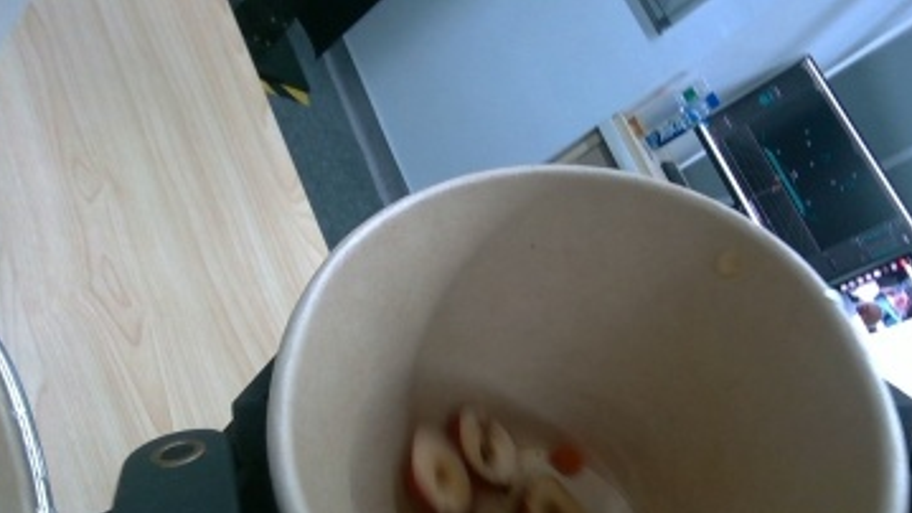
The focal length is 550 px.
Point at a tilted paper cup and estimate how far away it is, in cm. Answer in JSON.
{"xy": [674, 313], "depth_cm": 9.7}
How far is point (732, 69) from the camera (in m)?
1.45
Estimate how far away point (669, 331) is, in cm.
9.8
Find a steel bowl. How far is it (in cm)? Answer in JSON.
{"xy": [13, 427], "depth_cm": 16.2}
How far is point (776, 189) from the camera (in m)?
1.62
